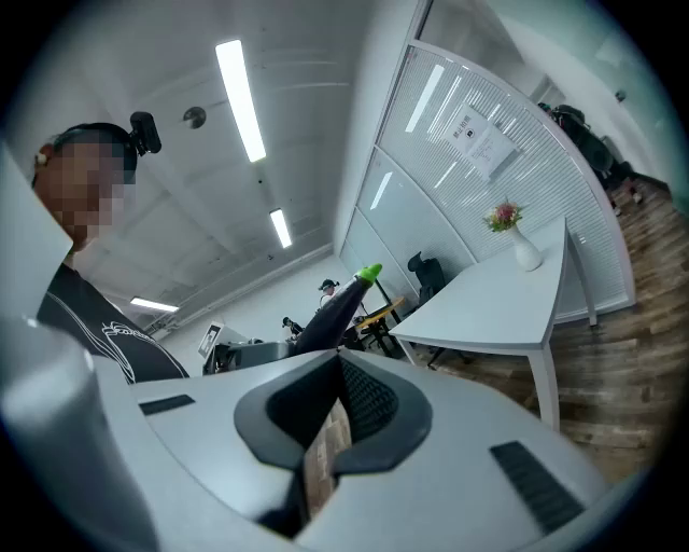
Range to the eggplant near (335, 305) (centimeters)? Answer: 17 cm
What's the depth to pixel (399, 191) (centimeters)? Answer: 174 cm
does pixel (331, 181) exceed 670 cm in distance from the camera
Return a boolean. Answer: false
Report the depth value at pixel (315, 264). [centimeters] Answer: 486 cm
